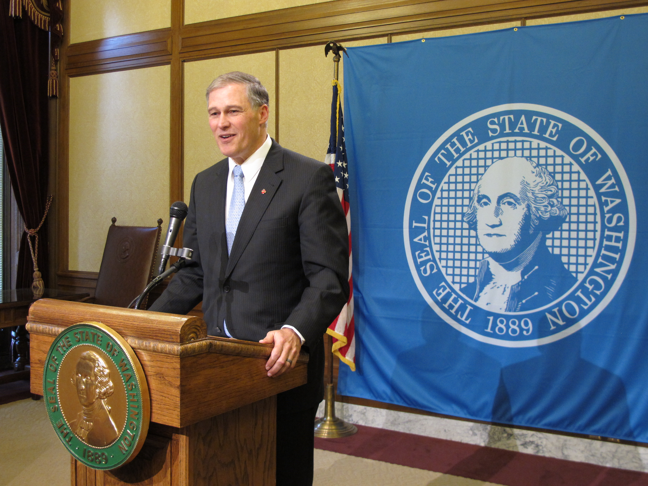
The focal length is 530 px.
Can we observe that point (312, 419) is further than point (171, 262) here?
No

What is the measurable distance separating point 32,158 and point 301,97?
2.70 meters

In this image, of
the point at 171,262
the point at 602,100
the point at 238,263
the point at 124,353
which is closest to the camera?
the point at 124,353

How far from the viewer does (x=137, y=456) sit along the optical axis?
1127mm

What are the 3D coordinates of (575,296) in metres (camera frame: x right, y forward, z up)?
(1.42, 2.99, -0.30)

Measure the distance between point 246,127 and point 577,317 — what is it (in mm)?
2327

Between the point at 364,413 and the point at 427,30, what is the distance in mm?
2612

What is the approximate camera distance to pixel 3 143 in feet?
15.5

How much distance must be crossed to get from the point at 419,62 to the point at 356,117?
20.7 inches

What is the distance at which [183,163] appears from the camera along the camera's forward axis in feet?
14.4

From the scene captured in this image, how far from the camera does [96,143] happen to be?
192 inches

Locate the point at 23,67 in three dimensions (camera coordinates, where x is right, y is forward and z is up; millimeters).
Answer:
(-2710, 4785, 1581)

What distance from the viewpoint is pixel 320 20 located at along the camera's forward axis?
12.5 ft

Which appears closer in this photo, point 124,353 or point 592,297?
point 124,353

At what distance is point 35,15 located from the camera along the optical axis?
4.76 meters

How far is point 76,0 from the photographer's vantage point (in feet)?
16.3

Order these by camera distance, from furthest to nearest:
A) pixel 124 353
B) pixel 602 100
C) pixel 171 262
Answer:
pixel 171 262 > pixel 602 100 > pixel 124 353

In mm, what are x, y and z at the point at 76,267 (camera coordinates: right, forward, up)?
(-2340, 5020, -231)

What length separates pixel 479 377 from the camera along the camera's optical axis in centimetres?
320

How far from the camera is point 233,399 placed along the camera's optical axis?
107 cm

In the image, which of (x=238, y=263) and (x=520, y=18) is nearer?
(x=238, y=263)

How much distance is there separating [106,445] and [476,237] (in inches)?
102

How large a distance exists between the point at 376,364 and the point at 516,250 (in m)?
1.15
